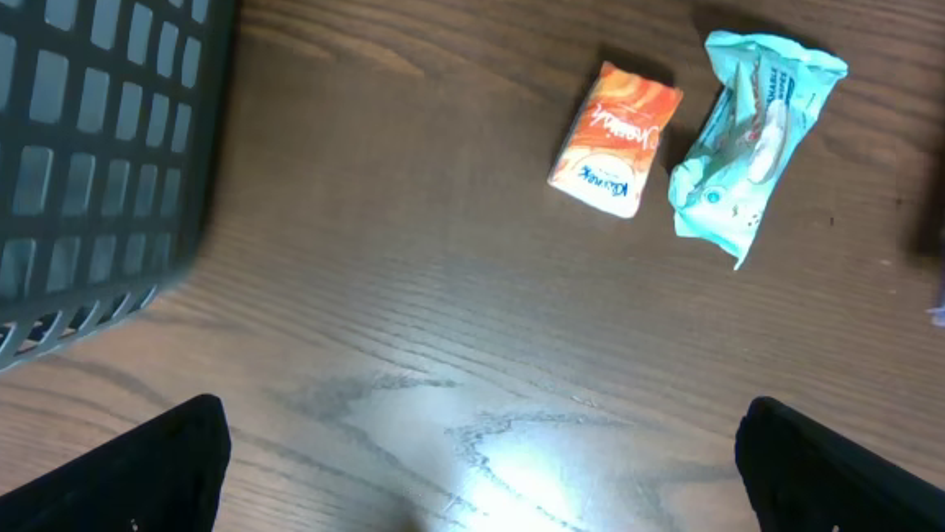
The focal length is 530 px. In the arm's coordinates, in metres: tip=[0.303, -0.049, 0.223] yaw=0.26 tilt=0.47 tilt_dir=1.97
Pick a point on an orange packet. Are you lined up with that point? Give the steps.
Orange packet: pixel (601, 169)
Spot straight below the gripper: (505, 296)
Gap right in the picture ≈ 0.052 m
Gap up in the picture ≈ 0.072 m
Picture right, in the arm's axes = (cos(yaw), sin(yaw)) = (cos(0.26), sin(0.26)) = (0.966, 0.257)
Picture up, in the arm's axes = (-sin(yaw), cos(yaw)) = (-0.257, 0.966)
Move = gap right * picture right + gap up * picture up = 0.052 * (0.966, 0.257) + 0.072 * (-0.257, 0.966) = (0.032, 0.083) m
Target = tip + move = (0.303, -0.049) + (0.032, 0.083) = (0.335, 0.034) m
Distance to move = sqrt(0.032^2 + 0.083^2) = 0.089 m
Lined up (within 0.02 m)? 0.089 >= 0.02, so no
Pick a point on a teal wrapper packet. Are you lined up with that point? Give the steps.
Teal wrapper packet: pixel (780, 76)
Spot straight below the gripper: (505, 296)
Gap right in the picture ≈ 0.141 m
Gap up in the picture ≈ 0.119 m
Picture right, in the arm's axes = (cos(yaw), sin(yaw)) = (cos(0.26), sin(0.26)) = (0.966, 0.257)
Picture up, in the arm's axes = (-sin(yaw), cos(yaw)) = (-0.257, 0.966)
Move = gap right * picture right + gap up * picture up = 0.141 * (0.966, 0.257) + 0.119 * (-0.257, 0.966) = (0.106, 0.151) m
Target = tip + move = (0.303, -0.049) + (0.106, 0.151) = (0.409, 0.102) m
Distance to move = sqrt(0.106^2 + 0.151^2) = 0.184 m
Lined up (within 0.02 m)? 0.184 >= 0.02, so no
